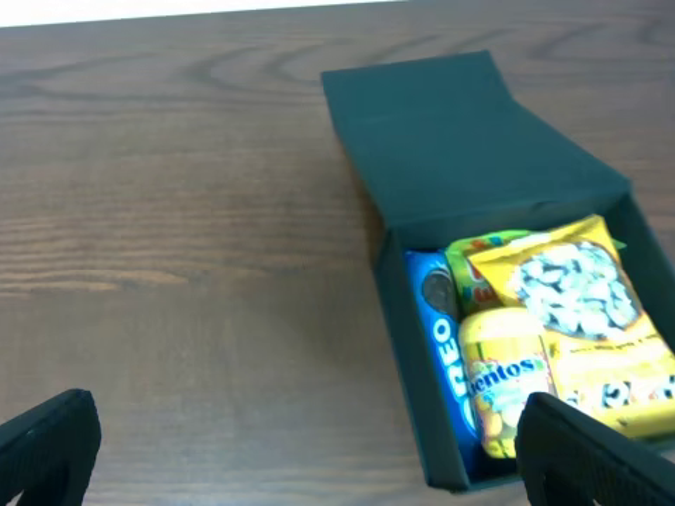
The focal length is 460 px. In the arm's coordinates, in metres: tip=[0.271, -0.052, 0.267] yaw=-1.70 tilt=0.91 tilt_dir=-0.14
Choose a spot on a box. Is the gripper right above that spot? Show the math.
Box: at (471, 170)
Going straight down, the gripper lands at: (295, 458)
Offset right in the image ~ 0.148 m
Offset up in the image ~ 0.224 m
Image right, in the arm's axes = (cos(yaw), sin(yaw)) = (cos(-1.70), sin(-1.70)) = (-0.129, -0.992)
Image up, in the arm's axes = (-sin(yaw), cos(yaw)) = (0.992, -0.129)
Move = offset right * image right + offset up * image up = 0.148 * (-0.129, -0.992) + 0.224 * (0.992, -0.129) = (0.203, -0.176) m
Goal = tip + move = (0.271, -0.052) + (0.203, -0.176) = (0.474, -0.228) m
Distance to move = sqrt(0.203**2 + (-0.176)**2) = 0.269 m
Lined up (within 0.02 m)? 0.269 >= 0.02, so no
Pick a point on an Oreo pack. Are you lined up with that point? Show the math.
Oreo pack: at (428, 264)
Going straight down, the gripper lands at: (295, 458)
Offset right in the image ~ 0.103 m
Offset up in the image ~ 0.139 m
Image right, in the arm's axes = (cos(yaw), sin(yaw)) = (cos(-1.70), sin(-1.70)) = (-0.129, -0.992)
Image up, in the arm's axes = (-sin(yaw), cos(yaw)) = (0.992, -0.129)
Move = offset right * image right + offset up * image up = 0.103 * (-0.129, -0.992) + 0.139 * (0.992, -0.129) = (0.125, -0.120) m
Goal = tip + move = (0.271, -0.052) + (0.125, -0.120) = (0.396, -0.172) m
Distance to move = sqrt(0.125**2 + (-0.120)**2) = 0.173 m
Lined up (within 0.02 m)? 0.173 >= 0.02, so no
